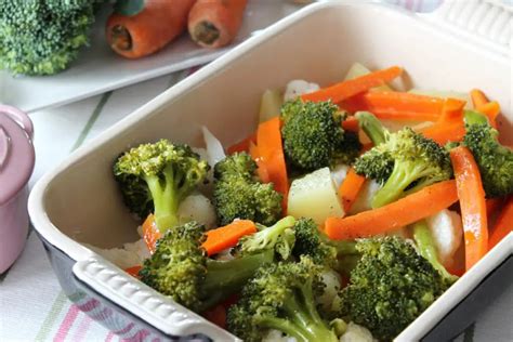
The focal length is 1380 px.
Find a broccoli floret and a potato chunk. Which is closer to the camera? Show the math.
Broccoli floret: at (196, 270), depth: about 63.0 cm
Potato chunk: at (315, 197), depth: about 69.9 cm
Compare the depths: 63.0 < 69.9
Answer: broccoli floret
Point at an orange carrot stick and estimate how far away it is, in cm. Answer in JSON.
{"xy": [394, 213], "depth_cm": 68.3}
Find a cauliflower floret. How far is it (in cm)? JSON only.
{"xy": [446, 234], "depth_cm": 68.4}
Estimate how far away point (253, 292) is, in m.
0.63
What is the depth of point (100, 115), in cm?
84.5
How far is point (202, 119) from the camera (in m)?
0.76
